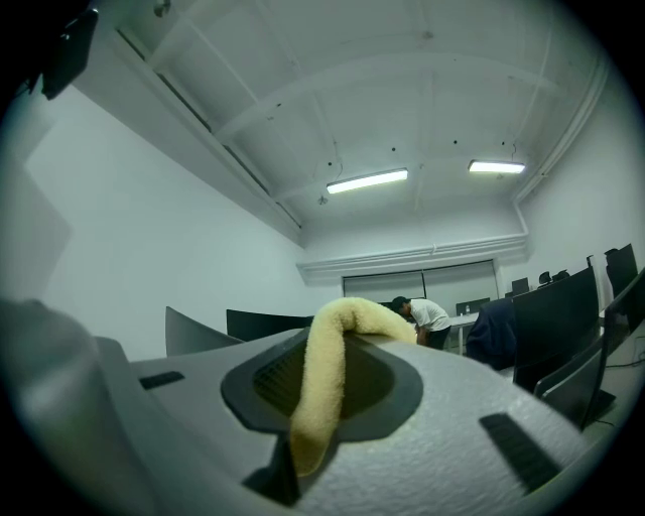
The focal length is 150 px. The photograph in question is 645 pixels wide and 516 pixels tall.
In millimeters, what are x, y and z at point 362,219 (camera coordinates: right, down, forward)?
(917, -813, 3467)

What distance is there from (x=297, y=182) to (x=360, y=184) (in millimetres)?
1301

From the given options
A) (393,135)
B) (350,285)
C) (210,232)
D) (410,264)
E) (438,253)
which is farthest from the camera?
(350,285)

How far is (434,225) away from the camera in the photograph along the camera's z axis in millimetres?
2798

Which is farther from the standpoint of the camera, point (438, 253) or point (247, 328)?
point (438, 253)

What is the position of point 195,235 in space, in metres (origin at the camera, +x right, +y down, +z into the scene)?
(-1.358, -0.194, 1.322)

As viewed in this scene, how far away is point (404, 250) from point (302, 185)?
223.5 centimetres

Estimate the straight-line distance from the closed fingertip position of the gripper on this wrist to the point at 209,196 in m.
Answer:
2.13

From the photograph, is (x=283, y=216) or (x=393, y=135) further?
(x=283, y=216)

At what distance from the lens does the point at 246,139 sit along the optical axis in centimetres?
195.2

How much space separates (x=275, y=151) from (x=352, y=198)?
1780 millimetres

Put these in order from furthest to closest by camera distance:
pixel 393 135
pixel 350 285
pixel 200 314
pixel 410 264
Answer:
pixel 350 285 → pixel 410 264 → pixel 393 135 → pixel 200 314

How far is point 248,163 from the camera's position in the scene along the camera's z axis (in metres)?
2.33

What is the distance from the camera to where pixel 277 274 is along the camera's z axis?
2634 millimetres

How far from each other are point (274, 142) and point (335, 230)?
2282 mm

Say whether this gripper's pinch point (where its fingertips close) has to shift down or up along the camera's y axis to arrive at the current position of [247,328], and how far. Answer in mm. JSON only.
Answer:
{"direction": "down", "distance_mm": 222}

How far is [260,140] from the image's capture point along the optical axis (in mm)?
2003

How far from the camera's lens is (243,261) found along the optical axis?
6.382 ft

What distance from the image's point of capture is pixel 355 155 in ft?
7.43

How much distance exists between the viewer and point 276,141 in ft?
6.70

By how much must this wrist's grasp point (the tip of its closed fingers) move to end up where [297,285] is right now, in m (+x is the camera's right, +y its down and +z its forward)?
(-0.546, 0.642, 3.114)

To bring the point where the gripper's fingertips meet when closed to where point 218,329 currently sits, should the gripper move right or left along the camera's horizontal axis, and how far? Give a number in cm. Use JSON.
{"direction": "left", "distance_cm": 114.0}

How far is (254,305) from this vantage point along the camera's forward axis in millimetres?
1969

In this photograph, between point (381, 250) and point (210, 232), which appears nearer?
point (210, 232)

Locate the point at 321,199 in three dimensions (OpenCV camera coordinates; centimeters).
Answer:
(-2.5, -98.6, 264.7)

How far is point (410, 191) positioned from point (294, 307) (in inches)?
133.14

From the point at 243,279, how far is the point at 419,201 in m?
3.79
